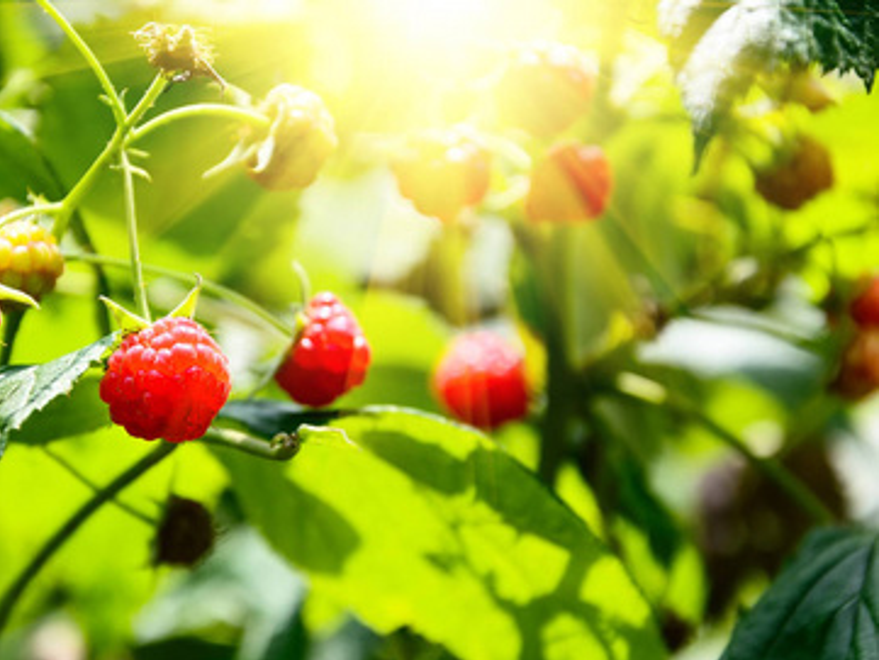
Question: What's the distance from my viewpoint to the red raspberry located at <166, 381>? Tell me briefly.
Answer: Roughly 279 millimetres.

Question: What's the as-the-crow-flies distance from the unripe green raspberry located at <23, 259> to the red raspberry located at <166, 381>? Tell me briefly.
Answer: Around 35 millimetres.

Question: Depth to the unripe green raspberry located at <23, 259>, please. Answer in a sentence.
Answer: It's about 297 millimetres away.

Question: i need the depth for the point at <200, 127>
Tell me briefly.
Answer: 341 millimetres, roughly.

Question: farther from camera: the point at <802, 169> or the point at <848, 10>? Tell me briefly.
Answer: Probably the point at <802, 169>.

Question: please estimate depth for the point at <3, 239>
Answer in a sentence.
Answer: The point at <3, 239> sits about 298 millimetres away.

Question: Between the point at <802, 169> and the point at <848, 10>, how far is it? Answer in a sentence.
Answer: I'd say 87 millimetres.

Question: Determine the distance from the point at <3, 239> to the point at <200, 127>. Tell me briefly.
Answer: Around 56 millimetres, point to point.

